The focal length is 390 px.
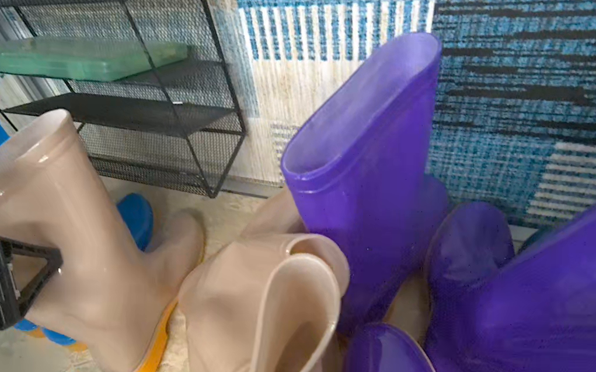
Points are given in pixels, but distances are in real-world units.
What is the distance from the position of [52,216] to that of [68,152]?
0.053 metres

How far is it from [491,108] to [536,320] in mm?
271

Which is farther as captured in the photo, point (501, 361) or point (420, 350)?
point (420, 350)

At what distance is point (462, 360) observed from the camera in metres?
0.322

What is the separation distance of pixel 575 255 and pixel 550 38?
9.22 inches

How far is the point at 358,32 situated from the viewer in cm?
47.2

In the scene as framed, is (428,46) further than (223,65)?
No

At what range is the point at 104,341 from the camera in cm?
38.6

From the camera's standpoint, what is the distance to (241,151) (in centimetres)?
64.4

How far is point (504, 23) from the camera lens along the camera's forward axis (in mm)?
426

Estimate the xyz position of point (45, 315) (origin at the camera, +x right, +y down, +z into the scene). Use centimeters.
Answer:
(-24.5, 11.7, 34.2)

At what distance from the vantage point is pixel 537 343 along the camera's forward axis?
26.0cm

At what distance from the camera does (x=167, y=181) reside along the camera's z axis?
2.217 ft

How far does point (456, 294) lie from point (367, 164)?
0.163 metres

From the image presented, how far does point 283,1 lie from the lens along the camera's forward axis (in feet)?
1.550

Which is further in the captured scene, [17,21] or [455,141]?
[17,21]

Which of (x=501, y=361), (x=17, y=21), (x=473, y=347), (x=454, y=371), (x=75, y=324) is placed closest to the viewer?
(x=501, y=361)

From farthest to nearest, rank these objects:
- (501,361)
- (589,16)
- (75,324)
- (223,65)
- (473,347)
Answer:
(223,65) > (589,16) > (75,324) > (473,347) > (501,361)

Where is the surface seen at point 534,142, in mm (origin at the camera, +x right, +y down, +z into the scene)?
(259, -41, 490)

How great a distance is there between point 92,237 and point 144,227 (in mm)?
221

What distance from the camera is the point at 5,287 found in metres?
0.267

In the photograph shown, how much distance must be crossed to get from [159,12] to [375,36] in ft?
0.892

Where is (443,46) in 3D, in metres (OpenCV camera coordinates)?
(0.147, -0.131, 0.456)
